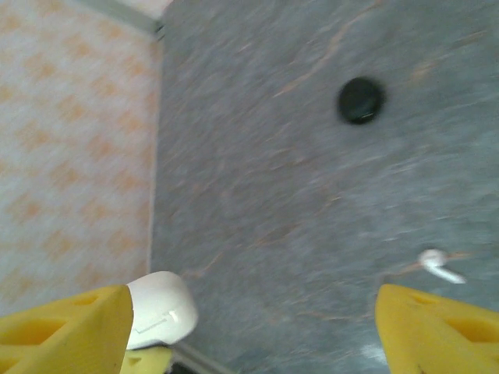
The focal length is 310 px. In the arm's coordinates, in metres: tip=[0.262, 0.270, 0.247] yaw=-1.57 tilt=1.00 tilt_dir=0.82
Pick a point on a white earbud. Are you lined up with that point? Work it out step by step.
White earbud: pixel (432, 260)
Where the gripper would land if it went straight down: (465, 258)
Gap right in the image ≈ -0.023 m
Gap up in the image ≈ -0.003 m
Image right, in the arm's axes = (cos(yaw), sin(yaw)) = (cos(-1.57), sin(-1.57)) = (0.001, -1.000)
Image up, in the arm's axes = (-sin(yaw), cos(yaw)) = (1.000, 0.001)
Move = gap right * image right + gap up * image up = -0.023 * (0.001, -1.000) + (-0.003) * (1.000, 0.001) = (-0.003, 0.023) m
Target = tip + move = (0.262, 0.270) + (-0.003, 0.023) = (0.259, 0.293) m
Length of the move = sqrt((-0.003)^2 + 0.023^2) = 0.023 m
Lined up (within 0.02 m)? 0.023 >= 0.02, so no
